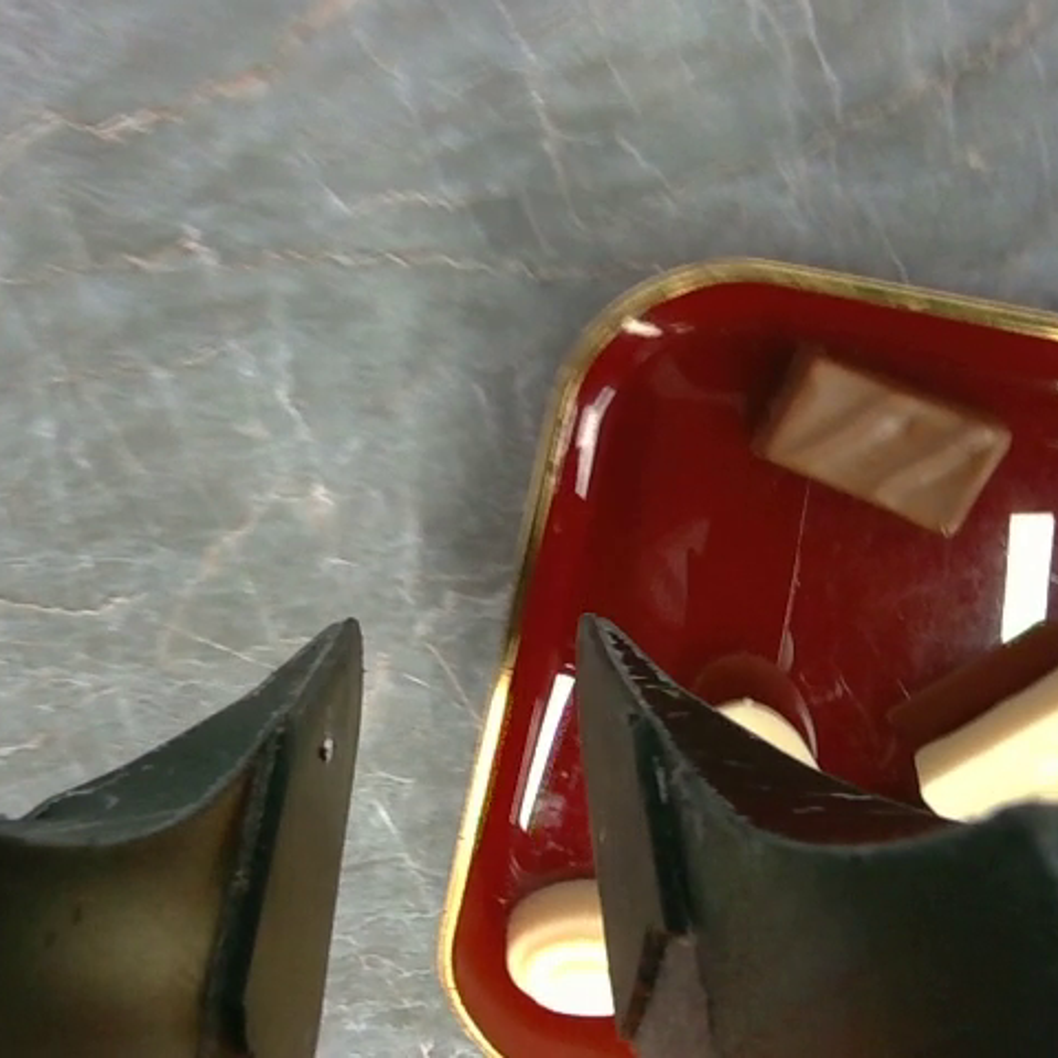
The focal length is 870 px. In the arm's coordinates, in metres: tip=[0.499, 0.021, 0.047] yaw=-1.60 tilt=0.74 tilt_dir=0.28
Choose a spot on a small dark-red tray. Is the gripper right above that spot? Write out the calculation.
Small dark-red tray: pixel (673, 534)
Where the gripper would land: (509, 597)
Offset right in the picture ~ 0.034 m
Offset up in the picture ~ 0.015 m
Picture right, in the arm's axes = (cos(yaw), sin(yaw)) = (cos(-1.60), sin(-1.60)) = (-0.029, -1.000)
Picture up, in the arm's axes = (-sin(yaw), cos(yaw)) = (1.000, -0.029)
Move = offset right * picture right + offset up * picture up = 0.034 * (-0.029, -1.000) + 0.015 * (1.000, -0.029) = (0.014, -0.034) m
Goal = tip + move = (0.499, 0.021) + (0.014, -0.034) = (0.513, -0.013) m
Distance to move = sqrt(0.014**2 + (-0.034)**2) = 0.037 m
Lined up (within 0.02 m)? 0.037 >= 0.02, so no
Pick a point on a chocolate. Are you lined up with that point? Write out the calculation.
Chocolate: pixel (913, 452)
Where the gripper would land: (509, 597)
Offset right in the picture ~ 0.071 m
Offset up in the picture ~ 0.032 m
Picture right, in the arm's axes = (cos(yaw), sin(yaw)) = (cos(-1.60), sin(-1.60)) = (-0.029, -1.000)
Picture up, in the arm's axes = (-sin(yaw), cos(yaw)) = (1.000, -0.029)
Move = offset right * picture right + offset up * picture up = 0.071 * (-0.029, -1.000) + 0.032 * (1.000, -0.029) = (0.030, -0.072) m
Goal = tip + move = (0.499, 0.021) + (0.030, -0.072) = (0.529, -0.051) m
Distance to move = sqrt(0.030**2 + (-0.072)**2) = 0.078 m
Lined up (within 0.02 m)? 0.078 >= 0.02, so no
